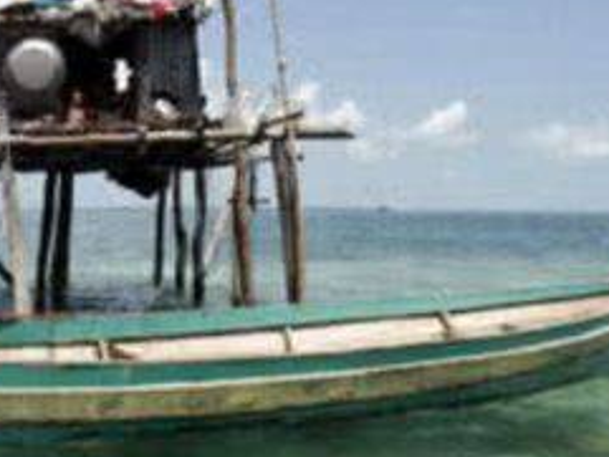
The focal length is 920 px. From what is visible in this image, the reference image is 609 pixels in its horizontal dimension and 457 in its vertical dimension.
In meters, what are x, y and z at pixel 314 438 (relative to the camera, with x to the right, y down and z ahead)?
(0.08, 2.37, 10.70)

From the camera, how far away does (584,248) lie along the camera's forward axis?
70585 mm

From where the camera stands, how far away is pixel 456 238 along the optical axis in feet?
281

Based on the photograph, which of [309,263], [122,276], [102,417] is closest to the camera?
[102,417]

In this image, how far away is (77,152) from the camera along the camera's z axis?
49.7 ft

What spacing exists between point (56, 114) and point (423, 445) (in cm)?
932

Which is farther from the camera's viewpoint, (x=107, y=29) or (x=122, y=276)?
(x=122, y=276)

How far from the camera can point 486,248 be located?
227 ft

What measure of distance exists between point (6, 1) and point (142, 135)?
4.49 m

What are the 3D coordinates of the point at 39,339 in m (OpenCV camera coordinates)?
(-3.27, 1.38, 11.08)

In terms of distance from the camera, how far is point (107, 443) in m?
9.63

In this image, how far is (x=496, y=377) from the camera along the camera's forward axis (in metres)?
11.7

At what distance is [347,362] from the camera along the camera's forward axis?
1043 centimetres

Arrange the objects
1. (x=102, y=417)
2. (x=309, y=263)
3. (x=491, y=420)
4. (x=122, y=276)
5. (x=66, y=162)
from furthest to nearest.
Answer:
(x=309, y=263), (x=122, y=276), (x=66, y=162), (x=491, y=420), (x=102, y=417)

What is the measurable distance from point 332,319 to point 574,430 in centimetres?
305

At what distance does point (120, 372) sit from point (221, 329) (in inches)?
110

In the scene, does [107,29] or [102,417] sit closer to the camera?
[102,417]

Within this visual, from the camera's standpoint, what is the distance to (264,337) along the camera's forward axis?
12.6 m

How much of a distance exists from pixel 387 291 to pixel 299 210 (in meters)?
20.0

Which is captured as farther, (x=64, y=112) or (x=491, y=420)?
(x=64, y=112)

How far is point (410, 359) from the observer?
428 inches

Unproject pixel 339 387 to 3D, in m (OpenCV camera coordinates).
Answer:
(0.34, 1.74, 10.46)

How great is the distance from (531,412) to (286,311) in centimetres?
329
